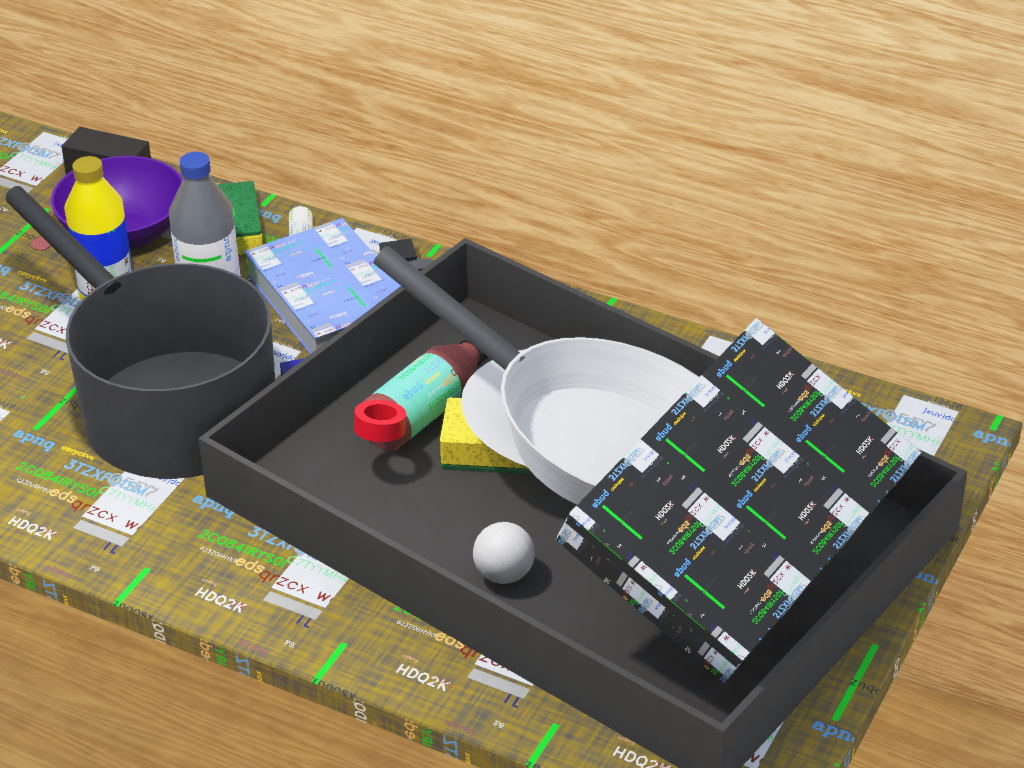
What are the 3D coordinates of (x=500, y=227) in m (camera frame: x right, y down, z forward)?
(-0.015, -0.202, 2.989)

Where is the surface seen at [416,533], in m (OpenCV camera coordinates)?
(-0.090, 0.142, 2.194)

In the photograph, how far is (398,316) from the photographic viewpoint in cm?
237.7

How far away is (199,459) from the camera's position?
2.251 meters

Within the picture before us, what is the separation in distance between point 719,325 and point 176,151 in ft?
2.675

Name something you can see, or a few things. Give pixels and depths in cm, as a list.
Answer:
- pot (158, 350): 239.6 cm
- bottle (97, 220): 239.2 cm

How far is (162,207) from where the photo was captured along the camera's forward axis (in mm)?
2586

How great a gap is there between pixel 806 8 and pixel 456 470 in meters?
0.702

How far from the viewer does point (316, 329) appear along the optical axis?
238.5 centimetres

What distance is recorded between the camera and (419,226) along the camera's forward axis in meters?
3.057

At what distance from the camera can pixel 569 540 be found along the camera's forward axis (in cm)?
199.6

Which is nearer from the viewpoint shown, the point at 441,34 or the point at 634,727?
the point at 634,727

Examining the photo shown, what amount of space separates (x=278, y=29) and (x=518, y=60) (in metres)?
0.351

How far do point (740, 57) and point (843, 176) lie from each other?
184mm

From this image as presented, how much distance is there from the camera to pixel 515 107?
9.372 ft

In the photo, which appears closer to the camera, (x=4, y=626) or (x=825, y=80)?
(x=825, y=80)

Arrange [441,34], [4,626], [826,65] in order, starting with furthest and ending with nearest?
[4,626] > [441,34] > [826,65]

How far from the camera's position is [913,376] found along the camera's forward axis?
9.220 feet
